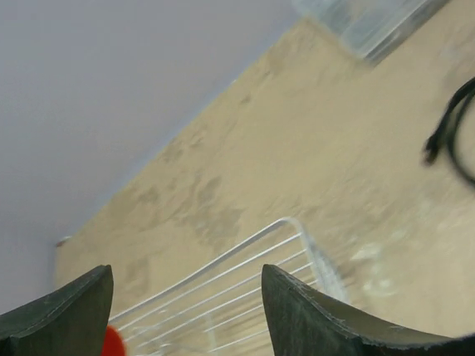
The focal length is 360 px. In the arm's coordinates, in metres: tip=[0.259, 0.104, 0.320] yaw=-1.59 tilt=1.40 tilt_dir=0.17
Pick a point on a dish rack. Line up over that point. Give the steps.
Dish rack: pixel (194, 333)
Where the gripper would land: (430, 350)
Gap right in the picture ~ -0.303 m
Gap up in the picture ~ 0.060 m
Picture right, in the arm's axes = (cos(yaw), sin(yaw)) = (cos(-1.59), sin(-1.59)) = (-0.019, -1.000)
Picture up, in the arm's axes = (-sin(yaw), cos(yaw)) = (1.000, -0.019)
Move = gap right * picture right + gap up * picture up = -0.303 * (-0.019, -1.000) + 0.060 * (1.000, -0.019) = (0.066, 0.302) m
New position = tip + move = (0.259, 0.104) + (0.066, 0.302) = (0.325, 0.406) m
Length of the move = sqrt(0.066**2 + 0.302**2) = 0.309 m
Lined up to begin with (within 0.02 m)? 0.309 >= 0.02, so no
